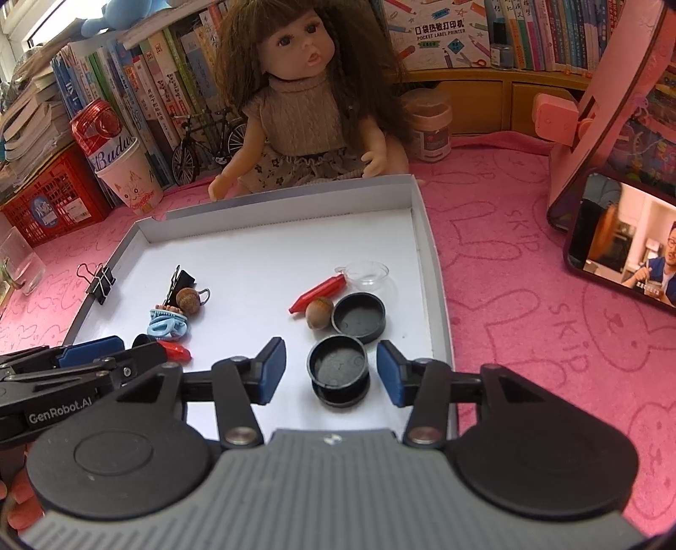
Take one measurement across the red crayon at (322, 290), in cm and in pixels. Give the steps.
Actual size ≈ 4.4 cm
Edge pixels: (289, 310), (345, 278)
Size in pixels = sqrt((345 - 289)^2 + (310 - 278)^2) = 64 px
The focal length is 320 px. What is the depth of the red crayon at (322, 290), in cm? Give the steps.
Depth = focal length * actual size / size in pixels = 320 * 4.4 / 64 = 22.0 cm
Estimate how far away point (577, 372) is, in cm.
14.2
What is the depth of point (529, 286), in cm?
19.2
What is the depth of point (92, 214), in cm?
42.6
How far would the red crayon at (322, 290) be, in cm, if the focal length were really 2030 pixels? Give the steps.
Depth = focal length * actual size / size in pixels = 2030 * 4.4 / 64 = 139.6 cm
